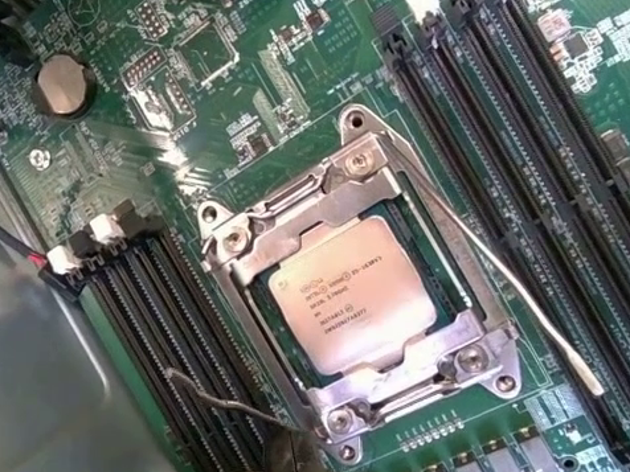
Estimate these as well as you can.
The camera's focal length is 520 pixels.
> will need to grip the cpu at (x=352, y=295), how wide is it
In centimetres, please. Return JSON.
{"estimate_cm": 4.3}
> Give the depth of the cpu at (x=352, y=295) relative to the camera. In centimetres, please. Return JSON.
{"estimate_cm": 16.3}
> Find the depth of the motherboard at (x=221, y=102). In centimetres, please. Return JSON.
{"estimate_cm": 17.2}
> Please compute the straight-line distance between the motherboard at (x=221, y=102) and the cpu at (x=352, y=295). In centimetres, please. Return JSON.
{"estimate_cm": 7.7}
